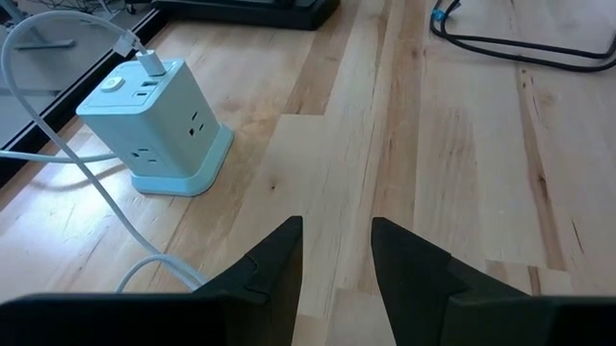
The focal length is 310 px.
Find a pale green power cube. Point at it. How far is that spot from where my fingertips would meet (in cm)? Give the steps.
Where the fingertips would meet: at (339, 230), depth ≈ 11.0 cm
Pale green power cube: at (155, 126), depth ≈ 21.9 cm
Forward = object depth - fingertip depth = 21.9 - 11.0 = 10.9 cm
Right of the fingertips ≈ -11.9 cm
Down from the fingertips ≈ -5.4 cm
Straight-line distance = √(forward² + right² + down²) = √(10.9² + (-11.9)² + (-5.4)²) = 17.0 cm
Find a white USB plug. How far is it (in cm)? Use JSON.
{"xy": [147, 60], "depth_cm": 22.3}
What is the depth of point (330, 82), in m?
0.335
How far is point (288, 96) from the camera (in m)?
0.332
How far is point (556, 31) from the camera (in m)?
0.324
